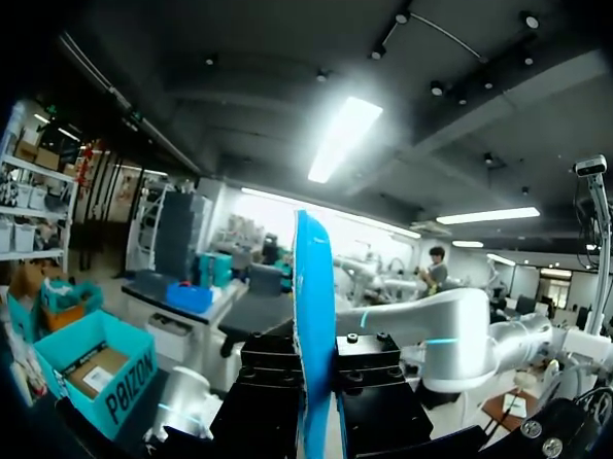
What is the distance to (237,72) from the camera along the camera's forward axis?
2261 millimetres

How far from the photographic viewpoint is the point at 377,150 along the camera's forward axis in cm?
301.6

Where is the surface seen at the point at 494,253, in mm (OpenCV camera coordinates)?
(5213, 626, 4387)

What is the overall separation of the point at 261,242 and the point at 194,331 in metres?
3.29

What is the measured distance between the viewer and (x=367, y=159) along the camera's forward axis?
10.992 ft

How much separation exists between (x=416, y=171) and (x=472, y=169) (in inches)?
38.90

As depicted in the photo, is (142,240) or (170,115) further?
(142,240)

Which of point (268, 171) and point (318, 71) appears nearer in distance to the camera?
point (318, 71)

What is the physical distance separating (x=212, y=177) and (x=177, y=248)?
3722mm

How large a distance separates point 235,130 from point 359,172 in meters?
2.44

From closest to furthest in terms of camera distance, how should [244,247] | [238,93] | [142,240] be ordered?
[238,93] → [142,240] → [244,247]

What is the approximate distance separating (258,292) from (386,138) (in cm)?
251.4

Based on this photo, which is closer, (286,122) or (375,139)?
(375,139)

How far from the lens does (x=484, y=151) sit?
2.14 m

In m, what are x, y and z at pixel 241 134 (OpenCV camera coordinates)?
(-1.244, -1.805, 3.728)

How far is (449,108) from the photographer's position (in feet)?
5.12

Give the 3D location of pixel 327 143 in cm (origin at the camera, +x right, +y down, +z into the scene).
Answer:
(23.2, -101.1, 241.4)

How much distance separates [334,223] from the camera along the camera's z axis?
4997 mm

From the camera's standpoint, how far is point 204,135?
3.94 metres

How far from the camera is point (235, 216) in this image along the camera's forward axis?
4.73 meters

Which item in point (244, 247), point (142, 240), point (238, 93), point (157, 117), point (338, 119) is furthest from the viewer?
point (244, 247)

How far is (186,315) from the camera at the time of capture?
3.997ft

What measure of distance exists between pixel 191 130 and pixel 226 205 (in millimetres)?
1999
